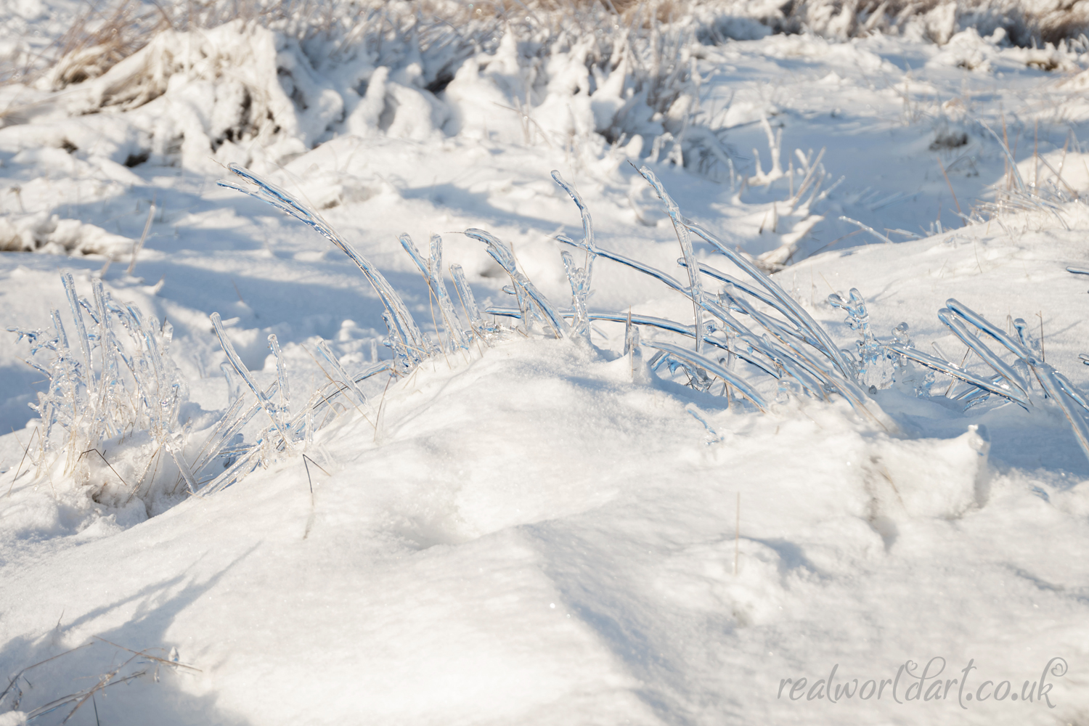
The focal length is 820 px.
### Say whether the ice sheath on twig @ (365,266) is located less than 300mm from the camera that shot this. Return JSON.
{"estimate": false}

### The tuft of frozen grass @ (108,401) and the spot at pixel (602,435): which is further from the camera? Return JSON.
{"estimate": "tuft of frozen grass @ (108,401)"}

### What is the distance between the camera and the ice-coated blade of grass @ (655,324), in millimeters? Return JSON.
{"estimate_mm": 501}

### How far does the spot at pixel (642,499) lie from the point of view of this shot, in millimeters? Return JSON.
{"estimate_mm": 419}

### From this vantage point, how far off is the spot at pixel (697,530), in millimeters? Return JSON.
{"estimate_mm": 399}

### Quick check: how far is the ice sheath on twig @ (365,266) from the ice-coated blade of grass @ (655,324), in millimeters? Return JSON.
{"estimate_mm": 207}

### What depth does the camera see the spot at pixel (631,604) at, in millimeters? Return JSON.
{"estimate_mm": 366}

